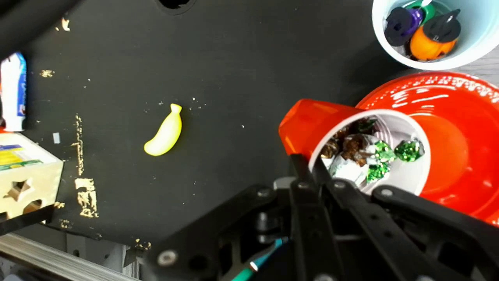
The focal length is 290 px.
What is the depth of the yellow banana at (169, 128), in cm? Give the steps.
Real size ~ 8.5 cm
Edge pixels: (152, 155), (181, 111)
Size in pixels = sqrt((181 - 152)**2 + (155 - 111)**2) = 53 px
Depth = focal length * real size / size in pixels = 290 * 8.5 / 53 = 46.5 cm
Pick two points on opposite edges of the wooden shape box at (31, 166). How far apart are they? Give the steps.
Real size ~ 14.1 cm
Edge pixels: (31, 141), (31, 211)
Size in pixels = 211 - 141 = 70 px
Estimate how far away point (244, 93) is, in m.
0.408
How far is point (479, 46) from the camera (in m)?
0.237
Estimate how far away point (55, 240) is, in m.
0.603
